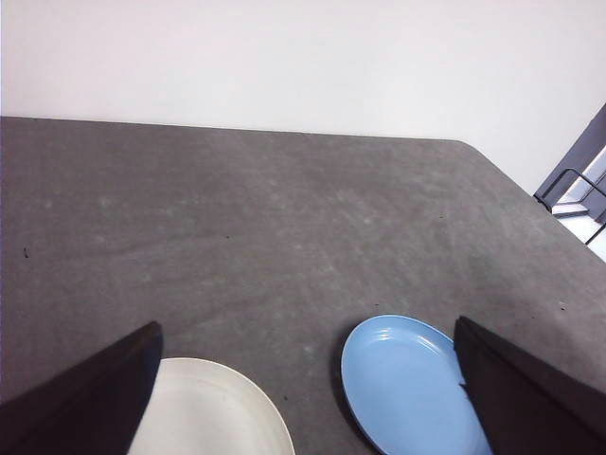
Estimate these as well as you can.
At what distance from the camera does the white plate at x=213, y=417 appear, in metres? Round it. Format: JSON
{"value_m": 0.42}
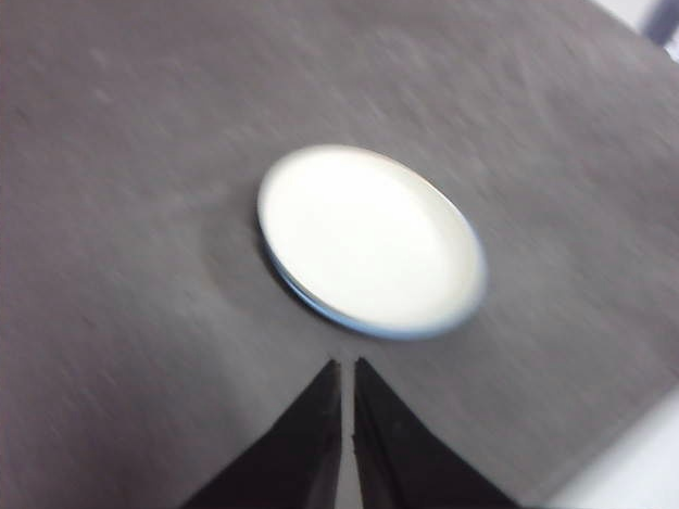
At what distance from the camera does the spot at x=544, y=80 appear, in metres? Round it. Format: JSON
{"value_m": 0.77}
